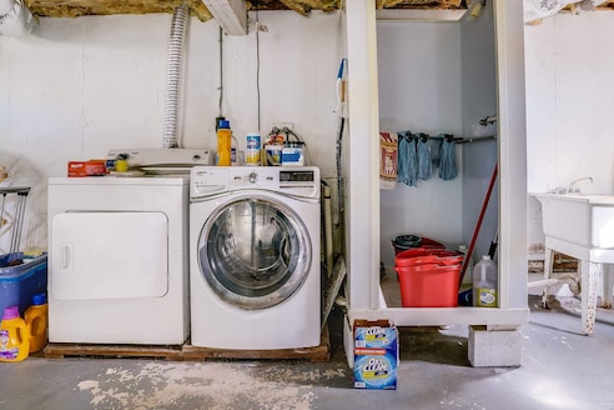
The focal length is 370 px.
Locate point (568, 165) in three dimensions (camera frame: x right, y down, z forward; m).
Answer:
(2.04, -0.31, 2.80)

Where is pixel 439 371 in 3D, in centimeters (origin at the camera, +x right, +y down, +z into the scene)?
(68, 84, 190)

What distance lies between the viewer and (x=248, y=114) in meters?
2.79

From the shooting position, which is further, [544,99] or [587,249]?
[544,99]

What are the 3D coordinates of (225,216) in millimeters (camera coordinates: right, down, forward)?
(-461, 61, 2103)

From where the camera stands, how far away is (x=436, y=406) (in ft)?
5.33

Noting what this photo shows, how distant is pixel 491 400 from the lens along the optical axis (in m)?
1.65

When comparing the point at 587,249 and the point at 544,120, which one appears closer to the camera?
the point at 587,249

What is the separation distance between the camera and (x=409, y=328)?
7.94ft

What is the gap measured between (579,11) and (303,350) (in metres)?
3.08

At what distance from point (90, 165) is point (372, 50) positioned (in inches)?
65.4

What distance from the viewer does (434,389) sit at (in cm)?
176

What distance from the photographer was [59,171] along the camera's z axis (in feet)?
9.48

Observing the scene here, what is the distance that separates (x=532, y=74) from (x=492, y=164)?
1.29 meters

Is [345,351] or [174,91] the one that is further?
[174,91]

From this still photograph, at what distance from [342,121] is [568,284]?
2.19m

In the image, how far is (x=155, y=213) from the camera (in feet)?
6.46

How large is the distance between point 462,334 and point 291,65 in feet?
7.24

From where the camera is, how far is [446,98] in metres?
2.60

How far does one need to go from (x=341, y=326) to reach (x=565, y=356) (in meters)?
1.25

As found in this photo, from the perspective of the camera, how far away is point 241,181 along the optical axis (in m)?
1.94
